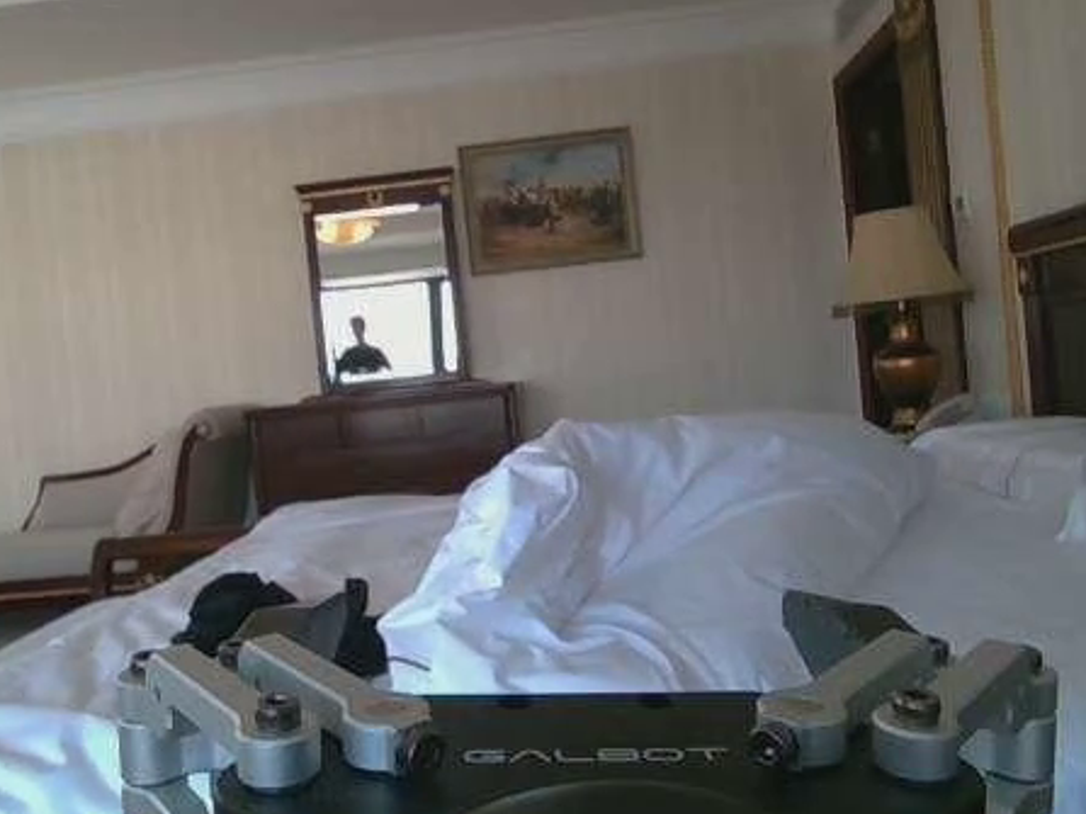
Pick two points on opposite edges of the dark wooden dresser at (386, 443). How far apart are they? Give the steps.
Real span ≈ 112.7 cm
Endpoints: (253, 457), (519, 430)
Apparent span = √((519 − 253)² + (457 − 430)²) = 267 px
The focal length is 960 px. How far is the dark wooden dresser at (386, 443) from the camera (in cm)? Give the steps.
Depth = focal length × real span / apparent span = 960 × 112.7 / 267 = 405.2 cm
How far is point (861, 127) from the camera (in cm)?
416.4
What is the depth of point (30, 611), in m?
4.36
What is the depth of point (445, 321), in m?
4.41
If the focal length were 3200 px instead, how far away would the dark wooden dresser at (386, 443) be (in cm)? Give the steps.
Depth = focal length × real span / apparent span = 3200 × 112.7 / 267 = 1350.7 cm
